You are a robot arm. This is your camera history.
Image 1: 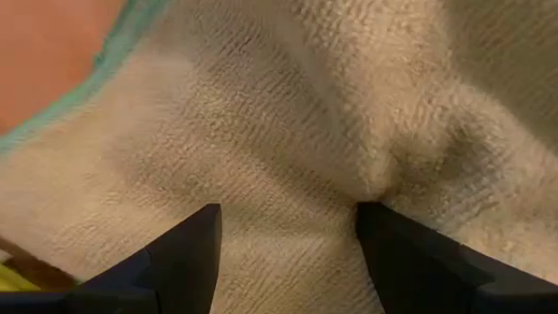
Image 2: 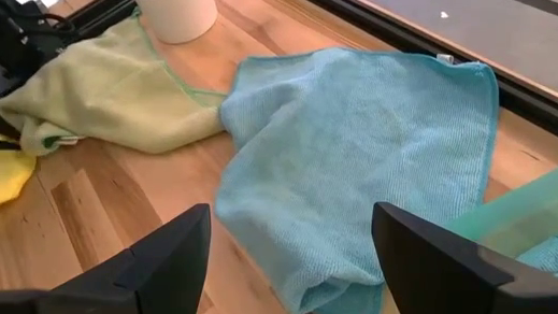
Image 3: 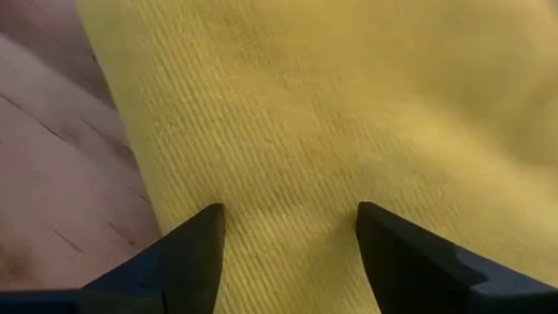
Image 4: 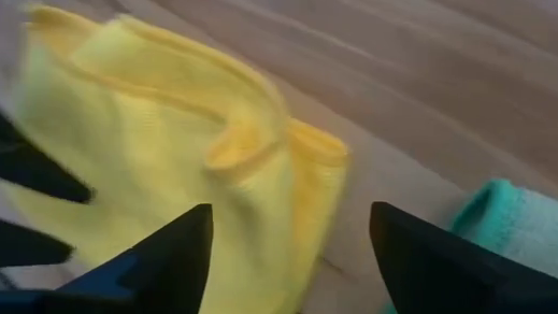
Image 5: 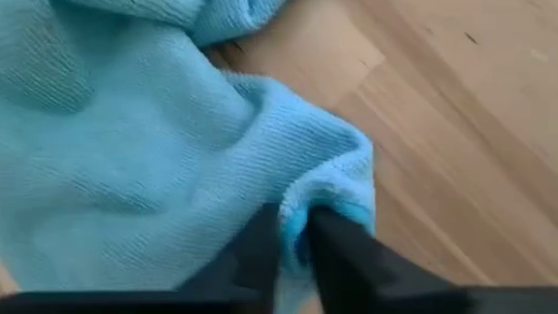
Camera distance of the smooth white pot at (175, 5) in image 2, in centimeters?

44.1 centimetres.

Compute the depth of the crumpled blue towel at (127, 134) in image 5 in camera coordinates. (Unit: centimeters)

12.7 centimetres.

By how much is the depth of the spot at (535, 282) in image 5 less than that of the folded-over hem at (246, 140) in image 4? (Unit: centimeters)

3.9 centimetres.

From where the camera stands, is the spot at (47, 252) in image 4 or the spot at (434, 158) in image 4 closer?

The spot at (434, 158) in image 4.

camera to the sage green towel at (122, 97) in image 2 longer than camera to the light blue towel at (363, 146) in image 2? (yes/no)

Yes.

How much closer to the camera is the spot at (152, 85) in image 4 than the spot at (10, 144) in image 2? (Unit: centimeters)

24.5 centimetres.

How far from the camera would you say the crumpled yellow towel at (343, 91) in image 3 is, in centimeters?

12.1 centimetres.

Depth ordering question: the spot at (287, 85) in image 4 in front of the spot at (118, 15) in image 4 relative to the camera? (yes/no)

Yes.

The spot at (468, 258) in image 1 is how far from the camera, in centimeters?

7.0 centimetres.

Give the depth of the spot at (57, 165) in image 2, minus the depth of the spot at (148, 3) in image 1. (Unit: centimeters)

29.6 centimetres.

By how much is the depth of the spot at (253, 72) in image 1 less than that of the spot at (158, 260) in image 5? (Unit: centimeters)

2.3 centimetres.

